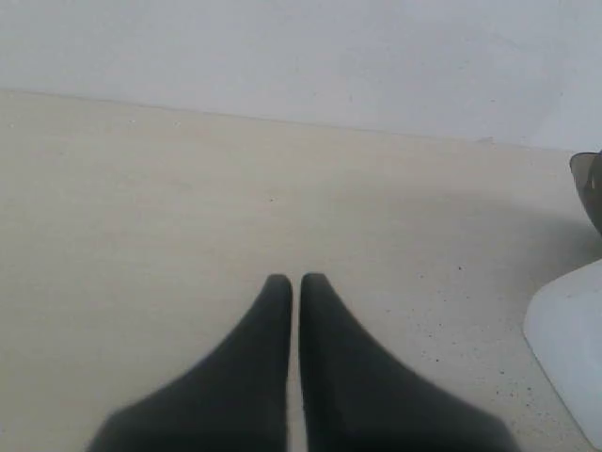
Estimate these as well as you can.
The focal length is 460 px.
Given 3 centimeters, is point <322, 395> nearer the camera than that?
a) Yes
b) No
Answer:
b
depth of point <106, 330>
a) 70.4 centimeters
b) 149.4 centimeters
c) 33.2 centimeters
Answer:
c
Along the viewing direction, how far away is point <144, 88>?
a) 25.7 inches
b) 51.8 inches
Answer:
a
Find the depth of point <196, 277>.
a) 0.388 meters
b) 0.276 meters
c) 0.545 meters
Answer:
a
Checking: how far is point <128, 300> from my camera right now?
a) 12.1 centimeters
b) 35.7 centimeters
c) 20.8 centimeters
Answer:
b
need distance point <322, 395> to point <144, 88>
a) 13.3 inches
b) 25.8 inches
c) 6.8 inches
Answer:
b
